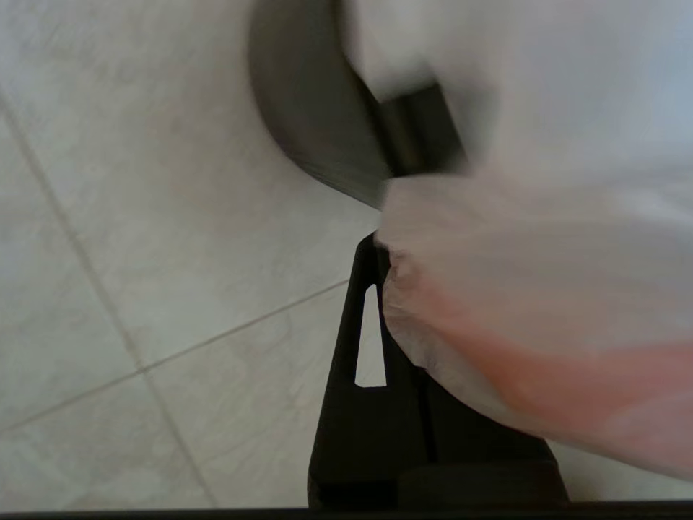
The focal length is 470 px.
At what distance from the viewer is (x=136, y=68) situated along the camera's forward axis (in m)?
0.306

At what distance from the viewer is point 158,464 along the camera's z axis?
14.58 inches

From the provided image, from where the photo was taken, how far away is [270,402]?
1.297ft

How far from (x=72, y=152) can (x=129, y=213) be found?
0.050m

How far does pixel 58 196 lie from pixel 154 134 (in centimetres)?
7.2

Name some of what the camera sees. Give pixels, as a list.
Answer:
- bin (317,123)
- bag (585,289)

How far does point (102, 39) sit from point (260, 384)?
0.270 m

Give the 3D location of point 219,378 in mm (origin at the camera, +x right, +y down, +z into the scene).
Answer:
(-101, 93, 372)

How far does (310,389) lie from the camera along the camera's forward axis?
1.337 feet

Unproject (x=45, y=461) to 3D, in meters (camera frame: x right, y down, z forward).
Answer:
(-0.217, 0.145, 0.339)

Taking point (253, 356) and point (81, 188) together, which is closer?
point (81, 188)

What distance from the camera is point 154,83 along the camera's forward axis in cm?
31.1

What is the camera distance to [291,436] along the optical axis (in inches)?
16.21

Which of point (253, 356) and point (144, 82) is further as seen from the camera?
point (253, 356)

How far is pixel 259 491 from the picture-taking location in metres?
0.412

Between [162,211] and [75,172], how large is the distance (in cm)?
5.7

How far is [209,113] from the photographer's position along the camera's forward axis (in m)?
0.327
